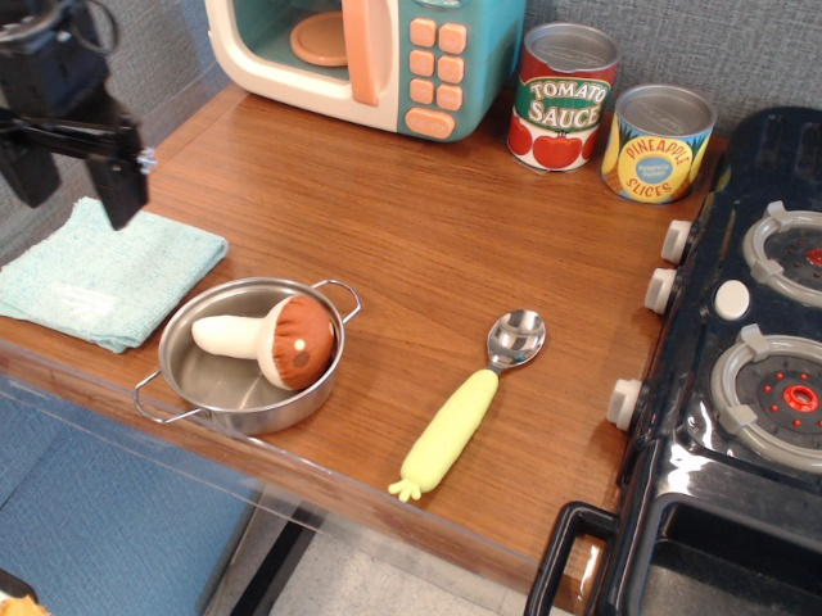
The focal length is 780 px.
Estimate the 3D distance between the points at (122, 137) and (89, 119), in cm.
1.7
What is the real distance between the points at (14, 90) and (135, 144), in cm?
5.8
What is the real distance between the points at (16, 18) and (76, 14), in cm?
3.4
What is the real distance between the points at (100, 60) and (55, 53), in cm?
3.2
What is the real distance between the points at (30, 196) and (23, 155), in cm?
2.2
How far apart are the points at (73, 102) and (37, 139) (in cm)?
3.4
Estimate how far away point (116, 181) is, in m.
0.386
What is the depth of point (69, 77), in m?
0.373
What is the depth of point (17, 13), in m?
0.337
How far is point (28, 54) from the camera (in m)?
0.347
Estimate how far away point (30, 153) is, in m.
0.419
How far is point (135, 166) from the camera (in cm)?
38.5
